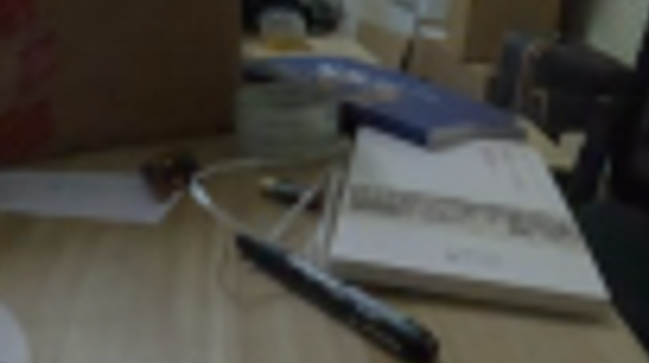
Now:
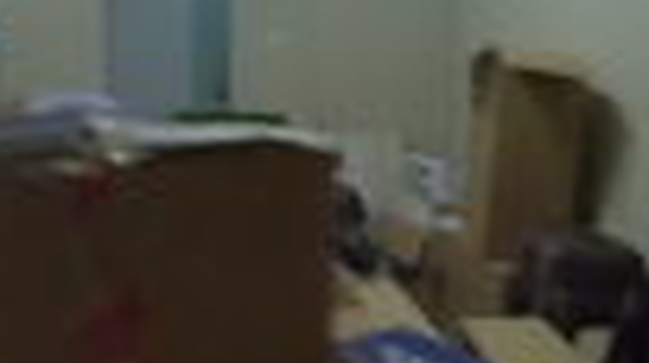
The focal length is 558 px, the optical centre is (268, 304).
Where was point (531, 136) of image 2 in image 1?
out of view
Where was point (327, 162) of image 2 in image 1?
out of view
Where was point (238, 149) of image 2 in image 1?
out of view
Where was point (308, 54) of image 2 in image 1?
out of view
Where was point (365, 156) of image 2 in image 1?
out of view
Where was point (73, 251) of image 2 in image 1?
out of view
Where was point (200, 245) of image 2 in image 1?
out of view
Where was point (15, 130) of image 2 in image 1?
out of view
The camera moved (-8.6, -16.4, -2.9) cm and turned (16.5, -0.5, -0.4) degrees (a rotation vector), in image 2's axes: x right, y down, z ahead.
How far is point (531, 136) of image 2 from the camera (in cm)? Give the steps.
In image 1: out of view, so can't triangulate
Depth by eye ≈ 187.4 cm
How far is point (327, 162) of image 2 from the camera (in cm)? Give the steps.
In image 1: out of view, so can't triangulate
Depth by eye ≈ 48.6 cm
